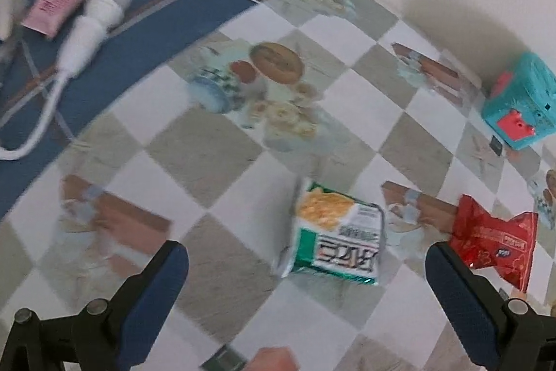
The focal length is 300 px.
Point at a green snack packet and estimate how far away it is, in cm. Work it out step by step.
Pixel: (338, 238)
Edges: (327, 275), (342, 193)
Size in pixels = sqrt((342 - 327)**2 + (275 - 193)**2) = 83 px
Actual size ~ 5.2 cm
Depth = focal length * actual size / size in pixels = 300 * 5.2 / 83 = 18.8 cm
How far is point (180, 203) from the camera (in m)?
0.185
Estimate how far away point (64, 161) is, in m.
0.169
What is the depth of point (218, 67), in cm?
23.6
